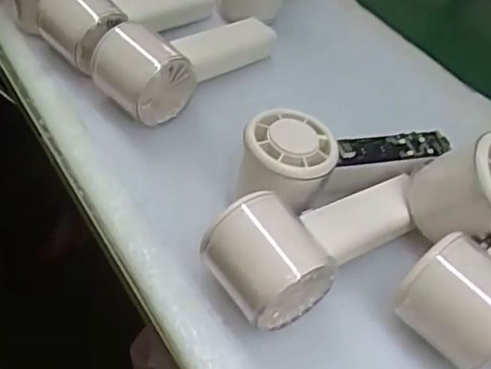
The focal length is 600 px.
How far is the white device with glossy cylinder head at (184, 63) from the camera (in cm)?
46.7
